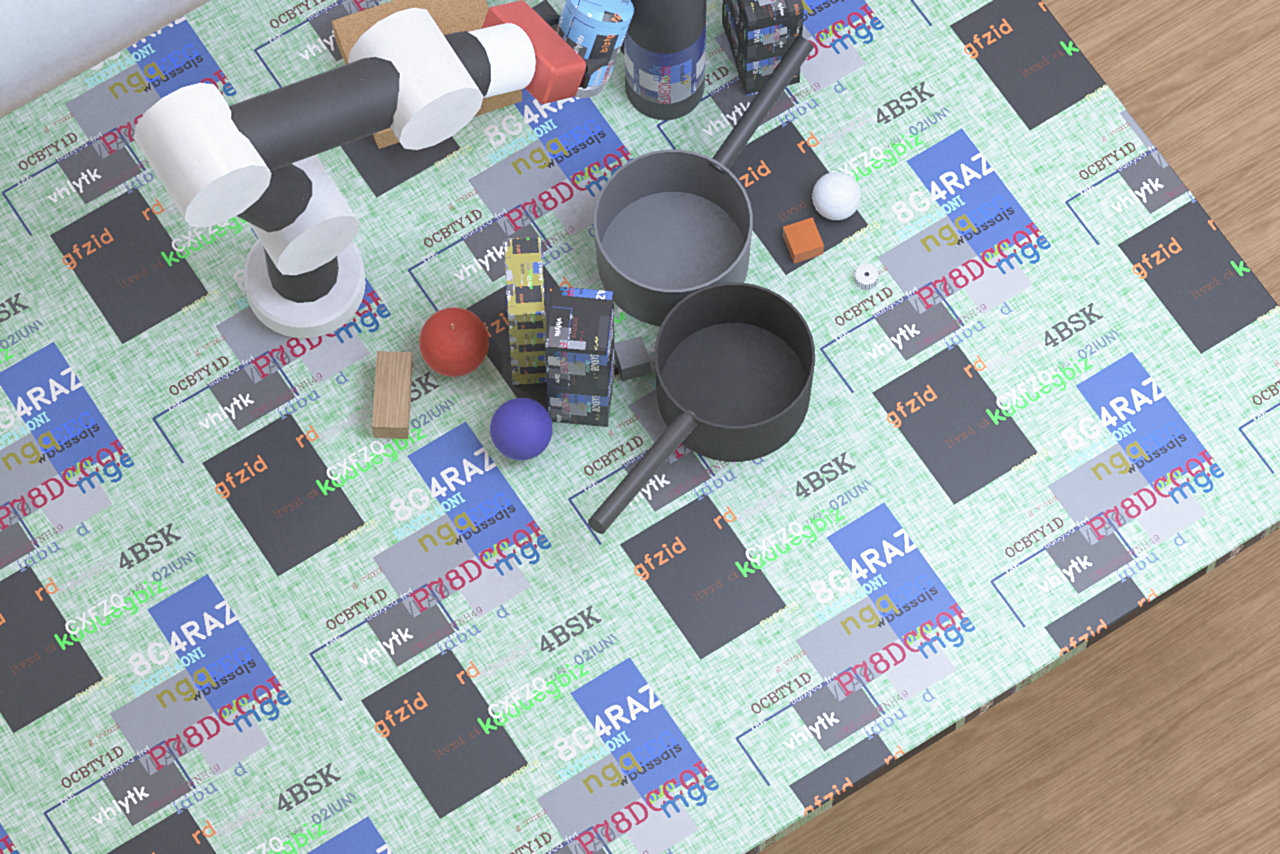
The depth of the block located at (392,395) is 5.2 m.
The actual distance between the pot located at (682,215) and the box located at (580,356) is close to 0.3 m.
The box located at (580,356) lies at roughly 5.1 m from the camera.
From the lens, the point at (126,457) is about 5.2 m away.
From the viewpoint of this photo, the pot located at (682,215) is 5.3 m away.
